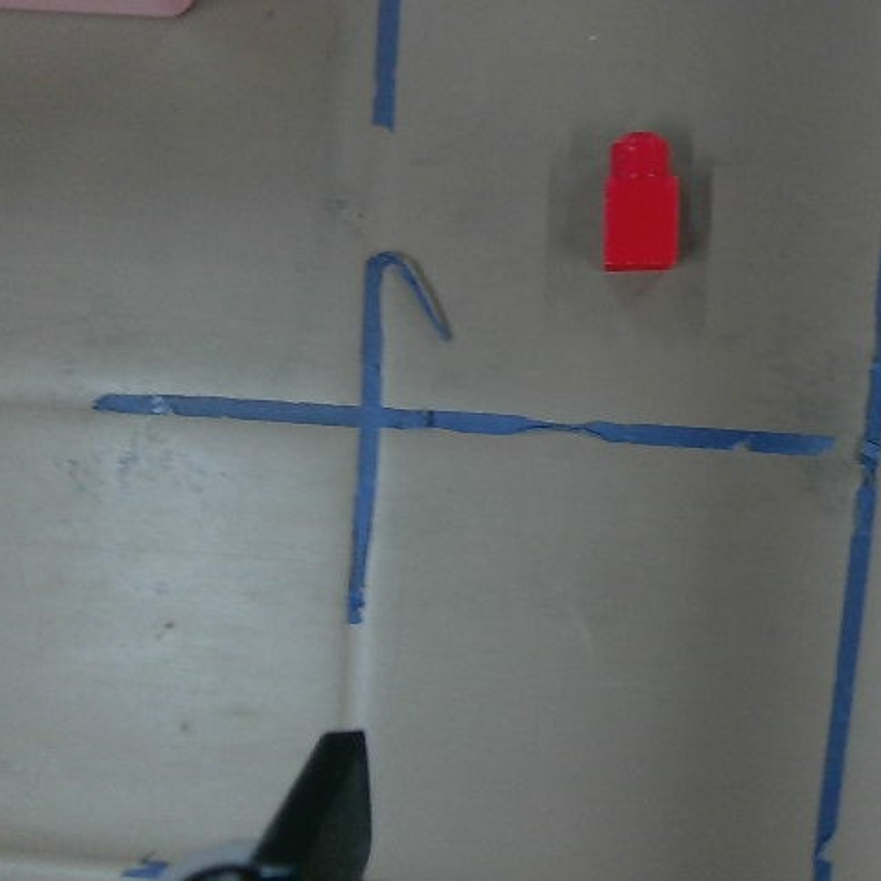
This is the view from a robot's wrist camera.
lateral move to align with the red block (cm) = right by 2.1
distance from camera to the red block (cm) = 36.5
up/down move to align with the red block (tool frame) (cm) = up by 14.2
